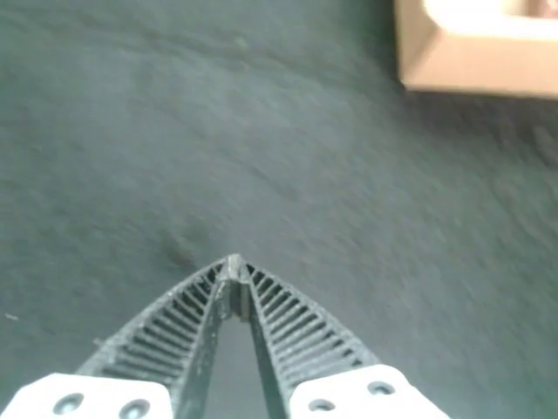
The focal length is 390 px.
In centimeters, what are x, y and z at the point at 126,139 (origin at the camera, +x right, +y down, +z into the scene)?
(-10.0, -4.4, 25.6)

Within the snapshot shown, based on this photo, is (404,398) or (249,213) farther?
(249,213)

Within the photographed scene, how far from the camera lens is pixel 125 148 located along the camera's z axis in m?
0.25

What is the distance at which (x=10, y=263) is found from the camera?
0.743 feet

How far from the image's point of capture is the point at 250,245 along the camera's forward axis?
9.29 inches

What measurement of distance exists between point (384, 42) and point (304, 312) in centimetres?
25.1

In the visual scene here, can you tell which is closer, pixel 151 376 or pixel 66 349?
pixel 151 376

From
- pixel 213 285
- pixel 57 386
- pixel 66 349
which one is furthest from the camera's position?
pixel 66 349

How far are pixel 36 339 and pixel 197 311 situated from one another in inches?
6.29

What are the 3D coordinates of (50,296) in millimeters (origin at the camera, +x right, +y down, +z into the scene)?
(-129, 50, 222)

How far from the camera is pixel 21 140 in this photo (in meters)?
0.25

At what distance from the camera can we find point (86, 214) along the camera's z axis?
0.24 metres

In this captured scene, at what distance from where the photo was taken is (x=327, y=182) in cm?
25.5

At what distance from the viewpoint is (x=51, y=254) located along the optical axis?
9.03 inches

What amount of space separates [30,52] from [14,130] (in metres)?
0.06

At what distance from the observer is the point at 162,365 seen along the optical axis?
8.6 centimetres

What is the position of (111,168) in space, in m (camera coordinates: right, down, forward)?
(-0.106, -0.024, 0.248)

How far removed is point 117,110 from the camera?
263mm

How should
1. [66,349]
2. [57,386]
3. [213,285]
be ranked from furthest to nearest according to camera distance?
[66,349] → [213,285] → [57,386]

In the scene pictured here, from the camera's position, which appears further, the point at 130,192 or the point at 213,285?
the point at 130,192

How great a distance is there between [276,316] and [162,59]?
0.23 m

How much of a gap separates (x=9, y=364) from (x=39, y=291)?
0.129 ft
